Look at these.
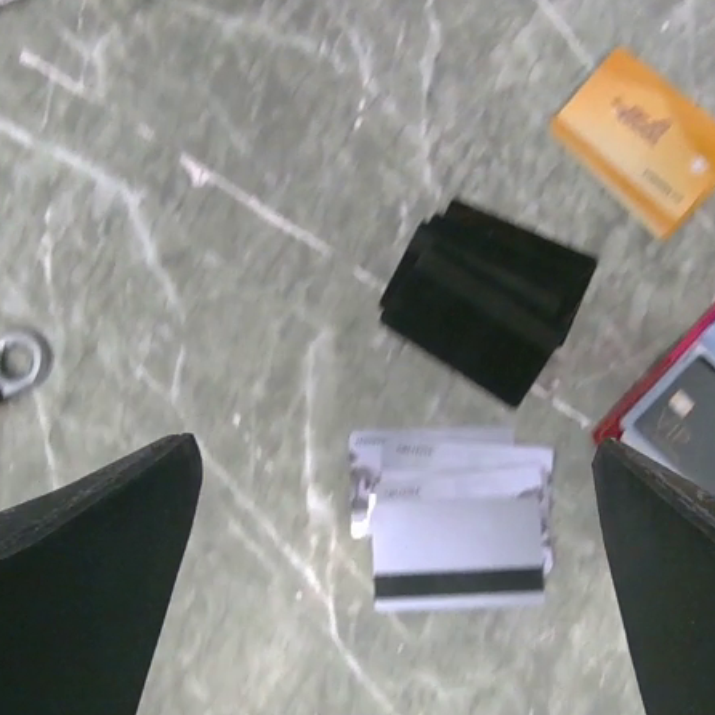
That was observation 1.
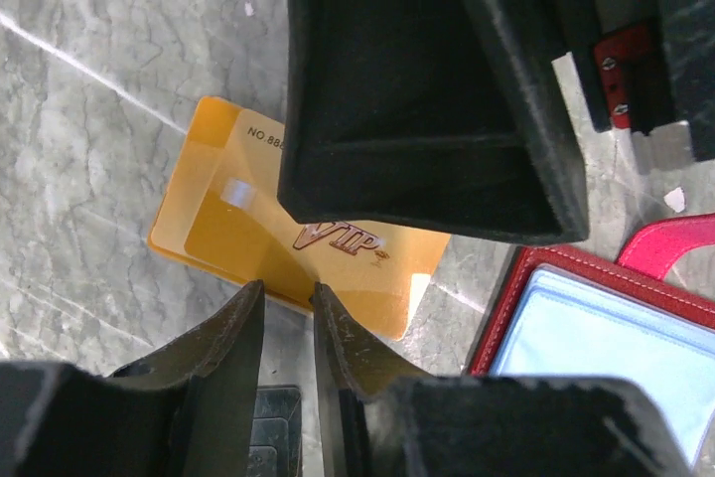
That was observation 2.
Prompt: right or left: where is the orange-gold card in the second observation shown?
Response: Left.

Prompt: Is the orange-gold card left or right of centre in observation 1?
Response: Right.

